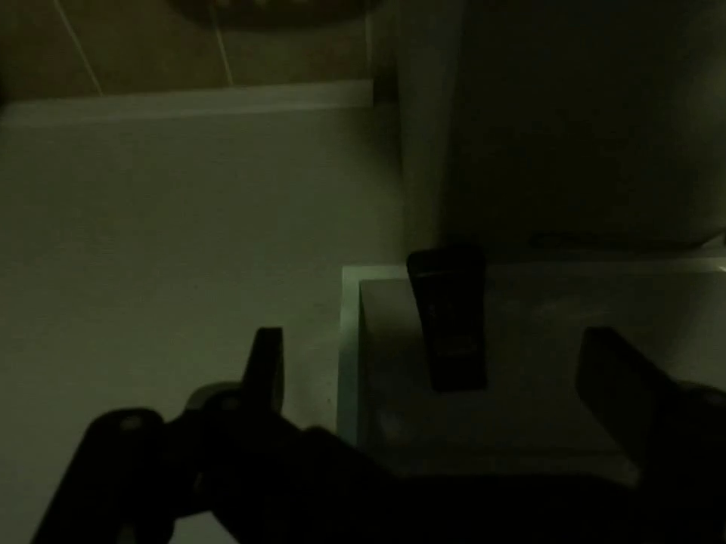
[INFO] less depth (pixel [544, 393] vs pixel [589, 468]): pixel [544, 393]
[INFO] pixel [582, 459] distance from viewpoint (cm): 67.9
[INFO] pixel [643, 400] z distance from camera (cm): 13.3
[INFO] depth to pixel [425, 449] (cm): 68.2
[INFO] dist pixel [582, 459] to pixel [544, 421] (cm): 11.3
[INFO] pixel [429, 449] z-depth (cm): 68.5
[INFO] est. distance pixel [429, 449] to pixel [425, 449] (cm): 0.6
